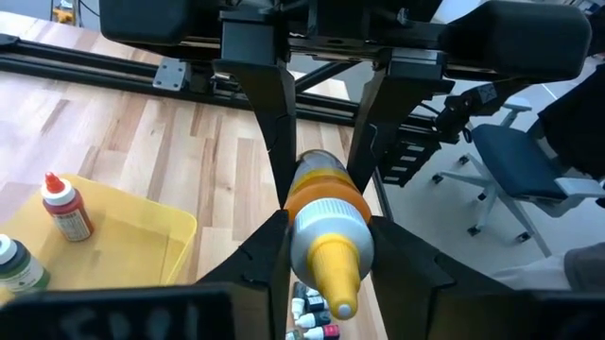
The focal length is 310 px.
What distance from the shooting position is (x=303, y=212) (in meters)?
0.101

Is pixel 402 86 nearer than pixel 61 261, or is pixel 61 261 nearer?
pixel 402 86

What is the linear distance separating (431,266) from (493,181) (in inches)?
82.57

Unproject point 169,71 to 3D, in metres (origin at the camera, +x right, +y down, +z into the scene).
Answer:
(-0.271, -0.204, 0.609)

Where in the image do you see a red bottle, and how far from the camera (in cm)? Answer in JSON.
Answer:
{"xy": [65, 208], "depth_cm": 34.1}

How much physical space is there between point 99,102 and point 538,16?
0.634m

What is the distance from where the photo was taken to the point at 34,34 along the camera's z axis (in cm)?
59.7

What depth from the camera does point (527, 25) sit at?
0.109 meters

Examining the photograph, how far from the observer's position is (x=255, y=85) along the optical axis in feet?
0.422

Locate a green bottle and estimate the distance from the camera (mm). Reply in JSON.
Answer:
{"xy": [17, 267], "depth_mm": 302}

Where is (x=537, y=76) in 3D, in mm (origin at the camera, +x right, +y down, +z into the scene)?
(87, -36, 113)

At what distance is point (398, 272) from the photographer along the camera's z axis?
0.260 ft

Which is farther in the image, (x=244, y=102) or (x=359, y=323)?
(x=244, y=102)

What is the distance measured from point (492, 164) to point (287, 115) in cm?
184.9

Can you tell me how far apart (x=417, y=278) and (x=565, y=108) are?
2.148 meters

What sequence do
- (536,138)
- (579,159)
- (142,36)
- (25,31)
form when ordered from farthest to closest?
(536,138), (579,159), (25,31), (142,36)

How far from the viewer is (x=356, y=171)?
145 mm

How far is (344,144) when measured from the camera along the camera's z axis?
2.195 ft

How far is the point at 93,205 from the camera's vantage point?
1.370 ft
